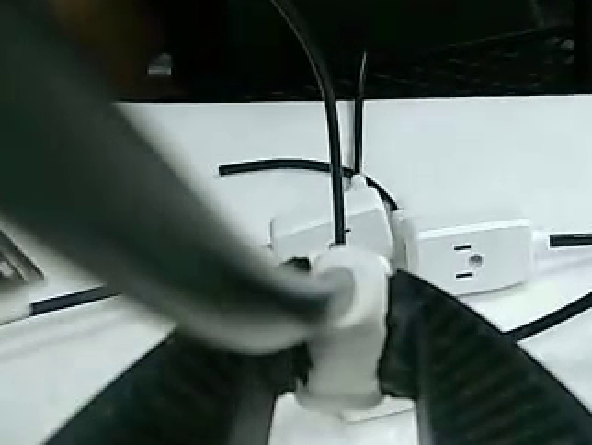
> What's the depth to the surface at (217, 352)? Give it in centimeters. Roughly is fine.
Approx. 11 centimeters
> Is the distance from the camera to the small white block at pixel (341, 365) smaller than the distance from the camera to the surface at (506, 144)?
Yes
> Tell me which of the surface at (276, 368) and the surface at (122, 436) is more distant from the lens.
The surface at (276, 368)
